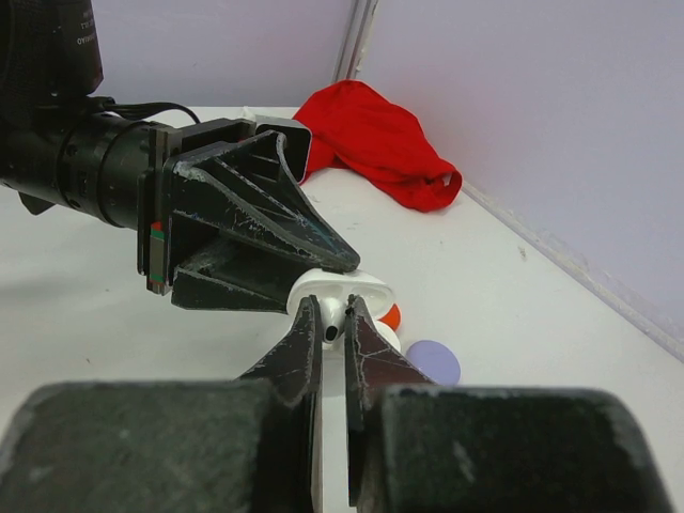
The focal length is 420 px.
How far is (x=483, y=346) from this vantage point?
408 millimetres

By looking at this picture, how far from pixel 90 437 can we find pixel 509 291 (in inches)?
20.06

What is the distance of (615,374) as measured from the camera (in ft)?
1.407

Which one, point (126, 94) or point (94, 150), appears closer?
point (94, 150)

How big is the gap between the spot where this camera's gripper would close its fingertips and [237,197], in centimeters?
6.0

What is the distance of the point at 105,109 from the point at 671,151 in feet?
1.743

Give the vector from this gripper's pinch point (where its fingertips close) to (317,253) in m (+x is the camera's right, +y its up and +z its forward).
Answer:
(-0.008, 0.018, 0.018)

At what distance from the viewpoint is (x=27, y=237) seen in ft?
1.174

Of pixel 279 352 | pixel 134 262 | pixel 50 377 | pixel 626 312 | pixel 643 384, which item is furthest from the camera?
pixel 626 312

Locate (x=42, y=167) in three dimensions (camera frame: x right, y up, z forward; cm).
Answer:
(-14.8, 4.5, 20.4)

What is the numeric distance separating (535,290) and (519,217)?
0.456 ft

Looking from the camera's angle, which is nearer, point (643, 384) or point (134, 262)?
point (134, 262)

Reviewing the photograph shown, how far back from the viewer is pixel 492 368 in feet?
1.276

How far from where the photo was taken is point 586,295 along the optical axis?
0.531 meters

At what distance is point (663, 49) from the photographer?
16.94 inches

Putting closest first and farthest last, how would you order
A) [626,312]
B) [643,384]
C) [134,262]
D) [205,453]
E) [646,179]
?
[205,453] → [134,262] → [643,384] → [646,179] → [626,312]

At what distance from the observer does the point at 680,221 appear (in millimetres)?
452

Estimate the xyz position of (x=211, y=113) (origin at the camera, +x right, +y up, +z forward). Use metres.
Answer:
(-0.201, 0.222, 0.639)

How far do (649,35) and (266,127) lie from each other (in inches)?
17.16

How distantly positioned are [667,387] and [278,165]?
472 mm

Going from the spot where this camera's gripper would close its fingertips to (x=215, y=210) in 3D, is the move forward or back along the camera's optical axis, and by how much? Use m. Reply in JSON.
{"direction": "forward", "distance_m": 0.019}

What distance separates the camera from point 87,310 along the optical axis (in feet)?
1.051

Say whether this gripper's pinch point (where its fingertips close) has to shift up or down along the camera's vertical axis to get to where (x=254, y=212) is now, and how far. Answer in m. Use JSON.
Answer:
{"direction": "up", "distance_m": 0.035}

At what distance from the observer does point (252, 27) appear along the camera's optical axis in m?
0.661

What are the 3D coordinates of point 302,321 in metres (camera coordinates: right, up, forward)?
(-0.011, -0.018, 0.116)

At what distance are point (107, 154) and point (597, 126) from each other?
0.525m

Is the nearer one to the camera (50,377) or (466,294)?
(50,377)
